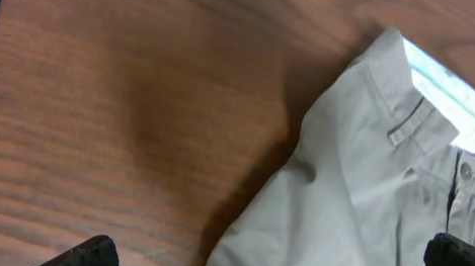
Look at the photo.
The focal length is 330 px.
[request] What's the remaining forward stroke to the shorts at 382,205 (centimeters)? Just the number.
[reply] 14.3
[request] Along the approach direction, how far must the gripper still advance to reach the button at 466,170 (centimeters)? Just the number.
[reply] 19.0
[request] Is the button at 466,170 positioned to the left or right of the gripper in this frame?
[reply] right
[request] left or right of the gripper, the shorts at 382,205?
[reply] right
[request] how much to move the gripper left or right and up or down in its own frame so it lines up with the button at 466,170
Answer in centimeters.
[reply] right: 18.0 / down: 9.1
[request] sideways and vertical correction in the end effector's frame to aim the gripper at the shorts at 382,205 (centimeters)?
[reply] right: 8.8 / down: 9.6
